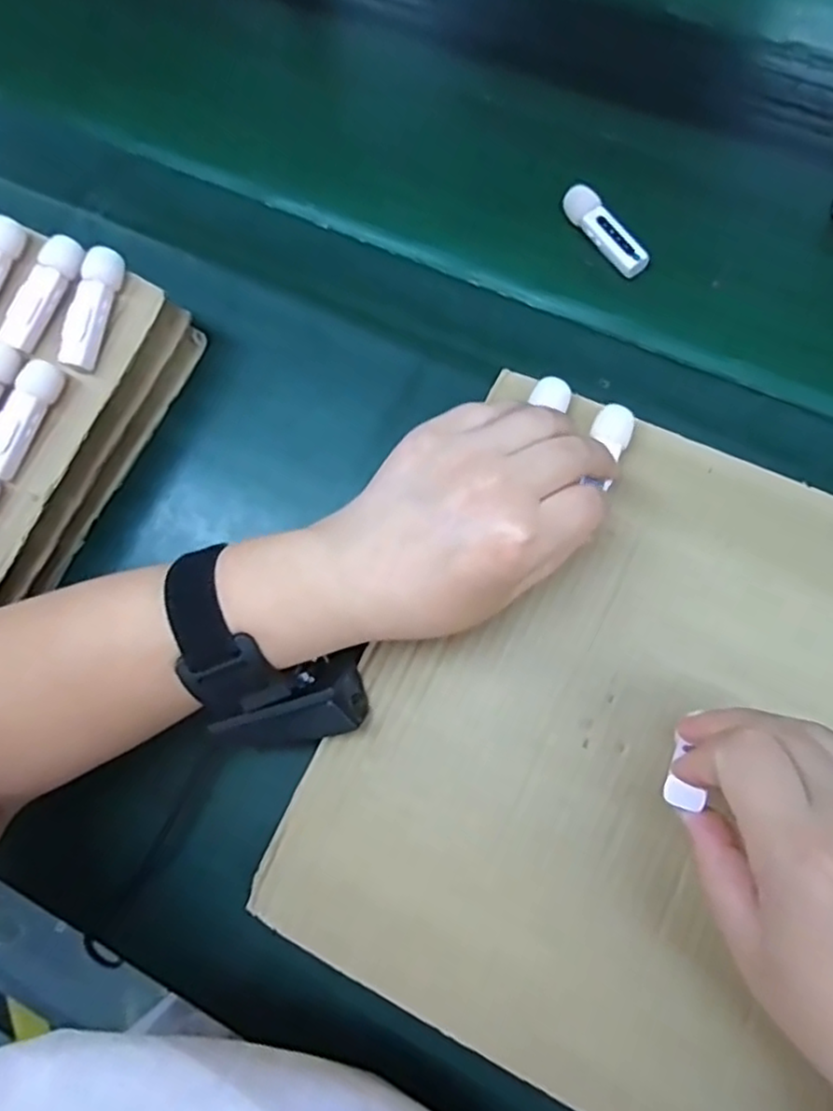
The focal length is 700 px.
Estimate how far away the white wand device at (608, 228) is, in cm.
41.6
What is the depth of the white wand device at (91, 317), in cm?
37.2
